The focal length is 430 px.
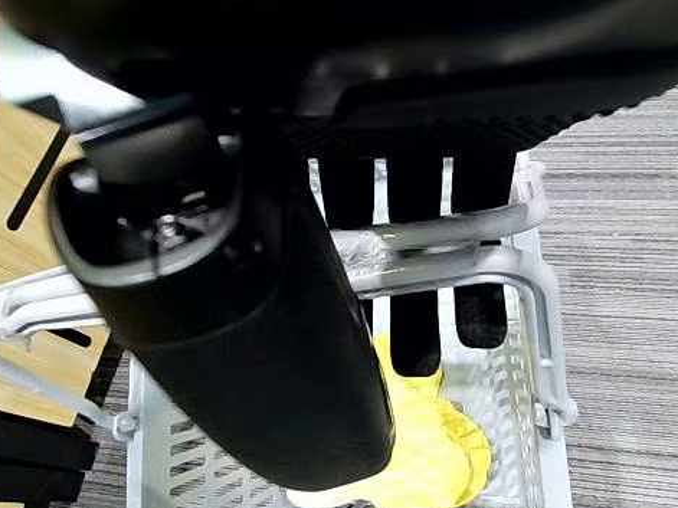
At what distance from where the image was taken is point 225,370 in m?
0.06

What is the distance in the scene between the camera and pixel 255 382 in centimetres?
6.7

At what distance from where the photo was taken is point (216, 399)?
68 mm

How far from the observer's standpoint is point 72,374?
62.3cm

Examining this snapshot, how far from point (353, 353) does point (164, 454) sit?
0.969 feet

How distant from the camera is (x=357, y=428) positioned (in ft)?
0.28

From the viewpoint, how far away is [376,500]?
328 mm

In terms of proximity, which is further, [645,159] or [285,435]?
[645,159]

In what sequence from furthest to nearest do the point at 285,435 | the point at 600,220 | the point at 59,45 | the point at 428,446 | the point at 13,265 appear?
the point at 600,220, the point at 13,265, the point at 428,446, the point at 285,435, the point at 59,45

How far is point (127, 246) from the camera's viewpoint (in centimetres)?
6.1

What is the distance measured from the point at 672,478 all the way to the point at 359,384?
1.977ft

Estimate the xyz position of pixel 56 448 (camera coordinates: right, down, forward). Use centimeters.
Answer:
(-37.1, 25.9, 59.6)

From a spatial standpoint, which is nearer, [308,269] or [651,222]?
[308,269]

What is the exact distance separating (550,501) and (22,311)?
0.30 metres

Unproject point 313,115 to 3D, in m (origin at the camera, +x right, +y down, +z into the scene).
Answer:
(-0.003, -0.017, 0.057)

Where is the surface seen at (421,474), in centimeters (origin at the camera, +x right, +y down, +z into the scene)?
(6.7, 18.1, 33.9)

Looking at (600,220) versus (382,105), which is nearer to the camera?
(382,105)

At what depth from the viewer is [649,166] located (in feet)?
2.25

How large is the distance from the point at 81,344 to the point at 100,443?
0.501 ft

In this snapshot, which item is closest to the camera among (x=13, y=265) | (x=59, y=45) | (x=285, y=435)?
(x=59, y=45)

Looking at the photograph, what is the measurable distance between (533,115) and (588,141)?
0.81 metres

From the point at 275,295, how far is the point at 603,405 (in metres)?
0.61

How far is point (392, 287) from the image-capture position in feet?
0.35
